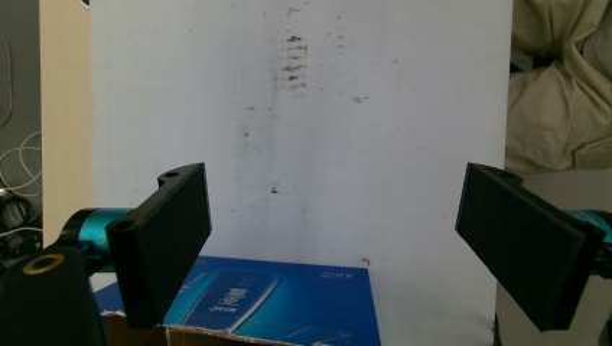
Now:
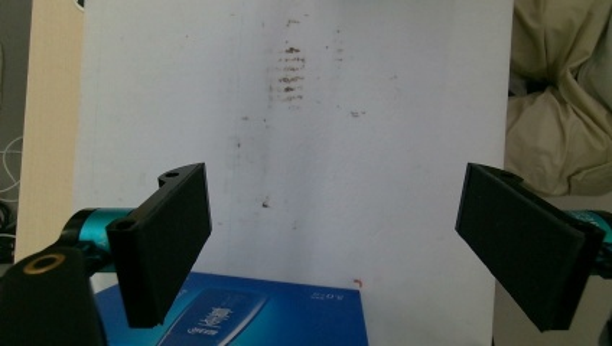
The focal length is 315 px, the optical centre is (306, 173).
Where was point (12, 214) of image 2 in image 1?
[32, 208]
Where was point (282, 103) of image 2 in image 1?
[286, 91]
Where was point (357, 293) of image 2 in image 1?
[365, 271]
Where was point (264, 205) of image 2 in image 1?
[274, 191]
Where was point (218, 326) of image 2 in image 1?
[237, 304]
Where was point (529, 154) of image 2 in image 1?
[532, 131]
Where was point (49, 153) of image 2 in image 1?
[67, 149]
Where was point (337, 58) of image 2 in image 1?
[338, 44]
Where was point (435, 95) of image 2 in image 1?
[436, 77]
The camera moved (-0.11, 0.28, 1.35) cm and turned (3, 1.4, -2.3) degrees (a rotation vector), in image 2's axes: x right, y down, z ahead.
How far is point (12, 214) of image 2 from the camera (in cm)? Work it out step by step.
In image 1: (32, 208)
Lens distortion: small
Without the rotation = (32, 208) rotated by (-3, -1.4, 2.3) degrees = (15, 214)
Disparity in x = 15 - 12 = 3 px, too small to triangulate
Estimated depth ≈ 116.8 cm
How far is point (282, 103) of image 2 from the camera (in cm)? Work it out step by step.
In image 1: (286, 91)
Lens distortion: small
Without the rotation = (286, 91) rotated by (-3, -1.4, 2.3) degrees = (281, 107)
Disparity in y = 107 - 103 = 4 px, too small to triangulate
Estimated depth ≈ 36.0 cm
